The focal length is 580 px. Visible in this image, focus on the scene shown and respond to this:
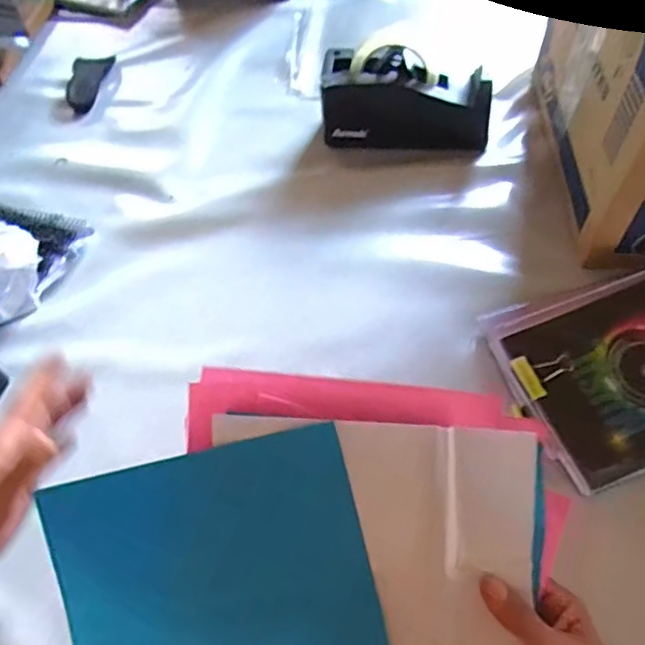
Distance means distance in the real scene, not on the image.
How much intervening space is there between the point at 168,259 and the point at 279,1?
52.0 centimetres

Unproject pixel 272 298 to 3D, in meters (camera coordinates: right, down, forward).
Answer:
(-0.053, -0.026, 0.617)

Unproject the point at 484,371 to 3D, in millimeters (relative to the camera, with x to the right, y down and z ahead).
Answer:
(152, 46, 546)

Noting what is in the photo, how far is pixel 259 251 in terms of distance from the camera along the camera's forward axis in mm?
640

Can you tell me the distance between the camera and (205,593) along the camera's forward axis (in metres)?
0.389

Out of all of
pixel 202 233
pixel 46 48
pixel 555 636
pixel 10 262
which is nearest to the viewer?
pixel 555 636

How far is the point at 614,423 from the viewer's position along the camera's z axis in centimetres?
48.7

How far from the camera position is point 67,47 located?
93.8 centimetres

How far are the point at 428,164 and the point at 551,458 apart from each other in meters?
0.381

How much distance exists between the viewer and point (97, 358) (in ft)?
1.899

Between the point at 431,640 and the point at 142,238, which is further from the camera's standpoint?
the point at 142,238

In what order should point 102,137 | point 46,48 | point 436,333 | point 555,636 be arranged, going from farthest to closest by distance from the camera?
point 46,48
point 102,137
point 436,333
point 555,636

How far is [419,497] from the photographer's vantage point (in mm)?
371

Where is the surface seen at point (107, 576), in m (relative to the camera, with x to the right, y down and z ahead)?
(-0.145, 0.172, 0.394)

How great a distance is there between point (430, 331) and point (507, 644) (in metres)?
0.293

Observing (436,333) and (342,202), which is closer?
(436,333)

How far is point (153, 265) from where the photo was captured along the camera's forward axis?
64.0cm

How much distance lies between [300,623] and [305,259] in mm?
363

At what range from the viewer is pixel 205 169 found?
2.349 feet

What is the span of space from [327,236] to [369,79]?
190 mm

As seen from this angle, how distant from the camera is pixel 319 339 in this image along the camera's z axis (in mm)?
594

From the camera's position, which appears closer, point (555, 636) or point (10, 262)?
point (555, 636)

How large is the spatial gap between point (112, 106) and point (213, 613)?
0.695 m
